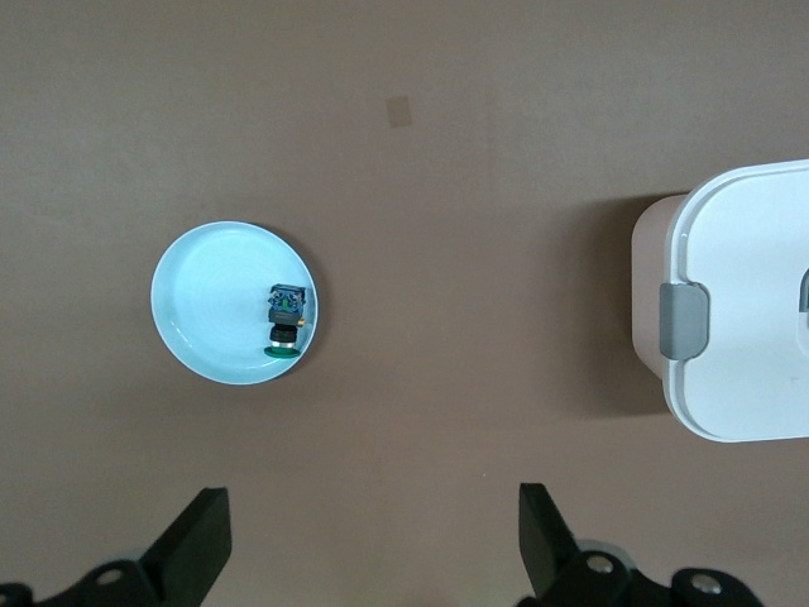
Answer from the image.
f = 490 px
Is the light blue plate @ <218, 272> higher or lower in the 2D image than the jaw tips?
higher
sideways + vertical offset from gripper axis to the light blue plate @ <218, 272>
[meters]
0.204 left, then 0.069 up
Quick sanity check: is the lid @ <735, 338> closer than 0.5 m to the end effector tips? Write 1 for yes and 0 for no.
1
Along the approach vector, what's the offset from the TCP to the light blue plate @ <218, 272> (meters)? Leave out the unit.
0.390
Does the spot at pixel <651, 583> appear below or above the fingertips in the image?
below
